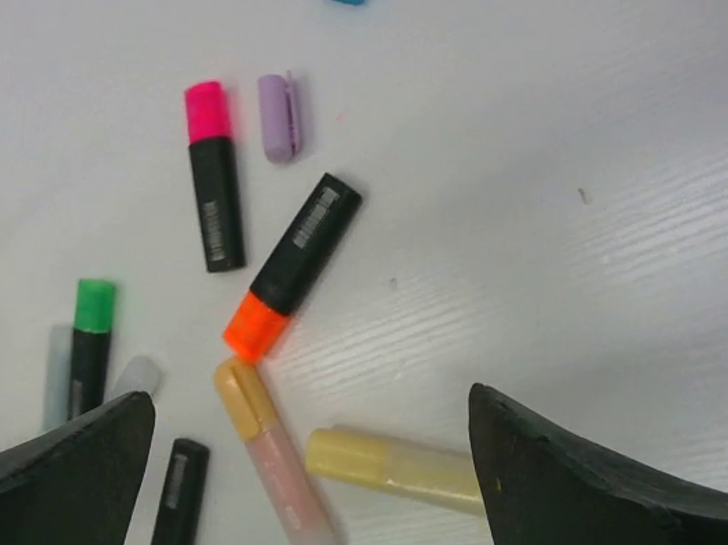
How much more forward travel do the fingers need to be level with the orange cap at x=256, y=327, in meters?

0.105 meters forward.

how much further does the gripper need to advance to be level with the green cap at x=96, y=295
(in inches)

I'd say 6.3 inches.

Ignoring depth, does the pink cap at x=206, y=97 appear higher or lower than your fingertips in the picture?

In the picture, the pink cap at x=206, y=97 appears higher than the fingertips.

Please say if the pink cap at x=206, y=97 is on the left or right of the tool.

Left, I think.

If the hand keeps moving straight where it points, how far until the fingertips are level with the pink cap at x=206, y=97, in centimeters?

21.0 centimeters along the approach axis.

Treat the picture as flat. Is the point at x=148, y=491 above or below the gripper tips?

In the picture, the point at x=148, y=491 is below the gripper tips.

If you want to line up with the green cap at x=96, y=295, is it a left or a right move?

The answer is left.

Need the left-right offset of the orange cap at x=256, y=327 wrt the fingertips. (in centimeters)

I'd say 3.2 centimeters to the left.

